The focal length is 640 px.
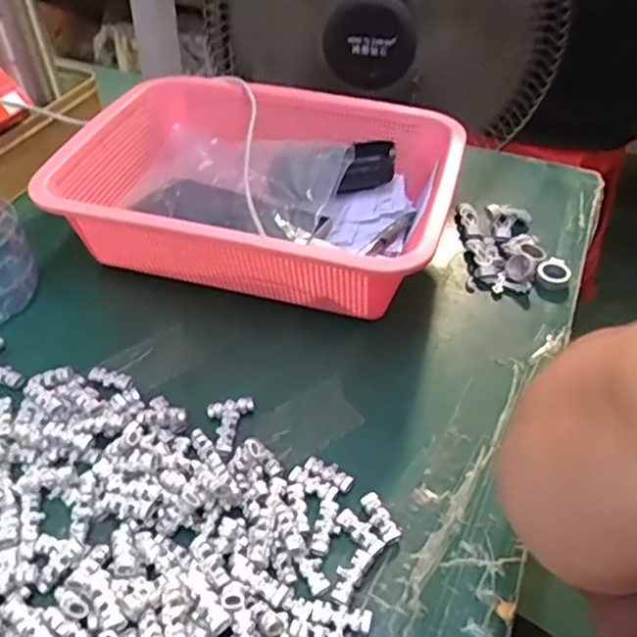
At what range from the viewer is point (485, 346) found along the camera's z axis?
1.529ft

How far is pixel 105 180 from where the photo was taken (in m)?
0.530

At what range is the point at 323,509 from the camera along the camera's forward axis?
363 millimetres

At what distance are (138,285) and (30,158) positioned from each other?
0.176m

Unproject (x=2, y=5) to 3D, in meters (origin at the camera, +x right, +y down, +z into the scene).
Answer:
(-0.274, -0.271, 0.553)

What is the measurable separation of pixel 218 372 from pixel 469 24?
1.558 ft

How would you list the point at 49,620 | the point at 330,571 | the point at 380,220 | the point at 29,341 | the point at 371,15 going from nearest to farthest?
the point at 49,620
the point at 330,571
the point at 29,341
the point at 380,220
the point at 371,15

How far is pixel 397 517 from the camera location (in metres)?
0.369

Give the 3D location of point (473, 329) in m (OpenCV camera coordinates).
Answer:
(0.117, 0.008, 0.481)

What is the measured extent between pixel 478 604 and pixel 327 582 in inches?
3.15

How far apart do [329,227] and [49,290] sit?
0.228m

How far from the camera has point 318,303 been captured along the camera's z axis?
1.544 ft

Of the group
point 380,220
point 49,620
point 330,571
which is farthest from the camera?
point 380,220

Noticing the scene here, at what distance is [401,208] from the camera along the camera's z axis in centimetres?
53.5

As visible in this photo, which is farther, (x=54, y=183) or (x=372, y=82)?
(x=372, y=82)

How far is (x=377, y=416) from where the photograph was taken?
1.381ft

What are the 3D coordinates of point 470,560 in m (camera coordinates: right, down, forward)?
(0.083, 0.132, 0.349)

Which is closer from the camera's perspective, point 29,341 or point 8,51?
point 29,341

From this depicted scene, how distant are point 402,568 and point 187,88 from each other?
441 millimetres

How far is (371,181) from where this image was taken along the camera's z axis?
541mm

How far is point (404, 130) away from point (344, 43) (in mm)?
170

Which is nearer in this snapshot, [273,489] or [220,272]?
[273,489]

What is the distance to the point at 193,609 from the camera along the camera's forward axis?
31.0cm
